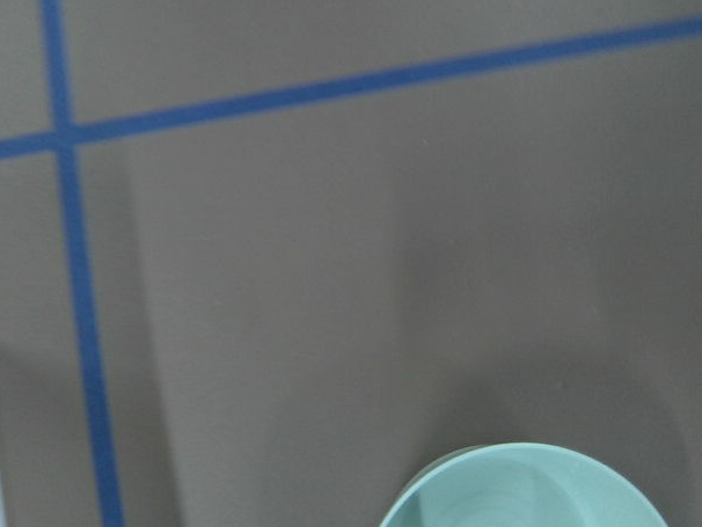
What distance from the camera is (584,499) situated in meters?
0.23

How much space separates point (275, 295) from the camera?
0.816 ft

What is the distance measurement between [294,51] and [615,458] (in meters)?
0.24

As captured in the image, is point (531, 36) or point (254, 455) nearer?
point (254, 455)

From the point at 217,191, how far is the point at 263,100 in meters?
0.05

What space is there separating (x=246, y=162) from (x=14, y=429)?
6.34 inches

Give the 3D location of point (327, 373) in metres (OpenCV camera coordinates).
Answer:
(-0.011, 0.050, 0.245)

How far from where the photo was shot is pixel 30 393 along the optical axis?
9.56 inches

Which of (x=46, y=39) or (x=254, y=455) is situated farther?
(x=46, y=39)

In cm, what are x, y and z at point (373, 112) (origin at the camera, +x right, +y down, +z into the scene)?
(1.1, -7.2, 25.8)

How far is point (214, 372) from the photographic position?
9.63 inches

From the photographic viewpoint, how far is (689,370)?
0.807 ft

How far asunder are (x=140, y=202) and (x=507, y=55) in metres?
0.19

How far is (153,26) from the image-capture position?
263mm

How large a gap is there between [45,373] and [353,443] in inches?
5.67

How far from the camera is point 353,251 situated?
0.25 metres

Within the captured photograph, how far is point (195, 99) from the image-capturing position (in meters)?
0.26

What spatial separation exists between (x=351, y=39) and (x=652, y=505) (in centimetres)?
25.6

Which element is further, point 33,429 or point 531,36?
point 531,36

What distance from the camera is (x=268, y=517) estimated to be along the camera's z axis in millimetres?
238

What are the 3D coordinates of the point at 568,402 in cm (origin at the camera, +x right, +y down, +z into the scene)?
(9.8, 6.3, 24.4)
